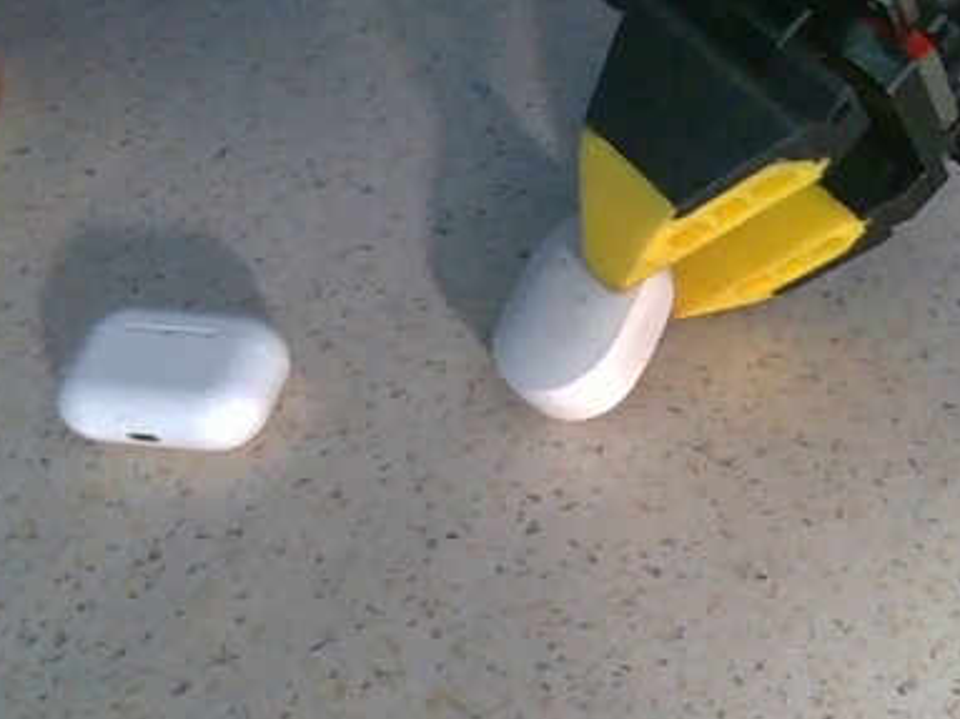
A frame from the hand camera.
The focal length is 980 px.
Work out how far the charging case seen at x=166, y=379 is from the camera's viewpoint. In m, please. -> About 0.261 m.
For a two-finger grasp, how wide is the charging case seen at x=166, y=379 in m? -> About 0.057 m.
